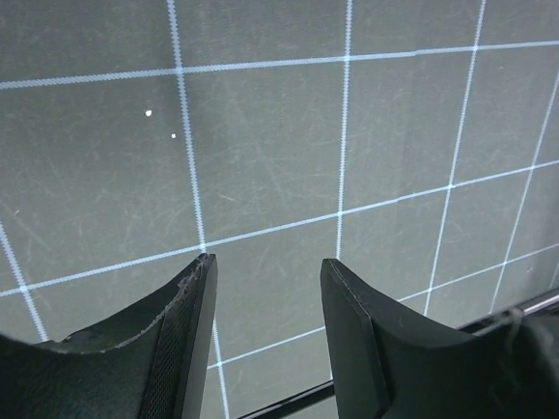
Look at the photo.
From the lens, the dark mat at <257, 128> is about 23.2 centimeters away.
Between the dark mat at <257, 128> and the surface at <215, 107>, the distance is 2.9 centimeters.
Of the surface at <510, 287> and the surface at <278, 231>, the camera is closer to the surface at <278, 231>.
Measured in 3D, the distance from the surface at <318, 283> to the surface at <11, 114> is 22.7 centimeters.
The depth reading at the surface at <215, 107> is 21.7 centimeters.
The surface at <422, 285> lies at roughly 36.1 centimeters from the camera.
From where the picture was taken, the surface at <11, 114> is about 17.8 centimeters away.
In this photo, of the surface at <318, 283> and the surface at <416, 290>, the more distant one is the surface at <416, 290>.
